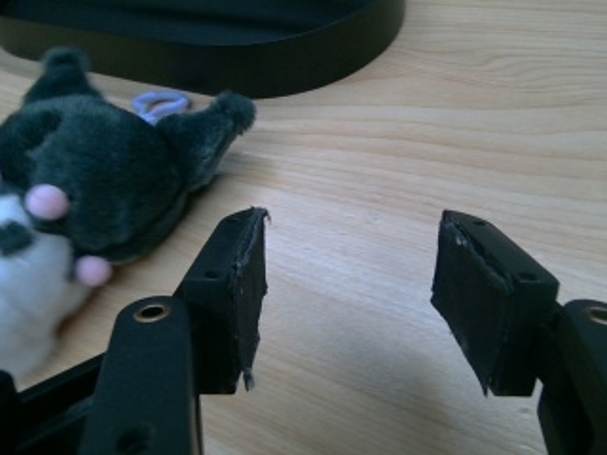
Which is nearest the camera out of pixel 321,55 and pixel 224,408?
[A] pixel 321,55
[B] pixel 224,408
[B]
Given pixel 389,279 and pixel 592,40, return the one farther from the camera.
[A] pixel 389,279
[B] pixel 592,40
[B]
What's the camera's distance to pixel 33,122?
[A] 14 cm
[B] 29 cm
[A]
